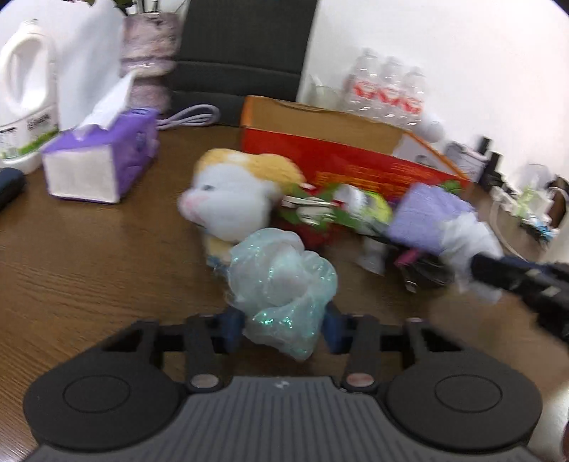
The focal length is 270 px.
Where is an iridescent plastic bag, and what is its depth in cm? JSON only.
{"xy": [283, 286], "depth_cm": 11.6}
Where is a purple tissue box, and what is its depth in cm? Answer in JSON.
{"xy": [97, 167], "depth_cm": 20.0}
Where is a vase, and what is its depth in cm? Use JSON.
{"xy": [151, 39], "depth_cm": 36.2}
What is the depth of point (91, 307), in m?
0.141
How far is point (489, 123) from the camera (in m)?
0.557
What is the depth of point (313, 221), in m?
0.224
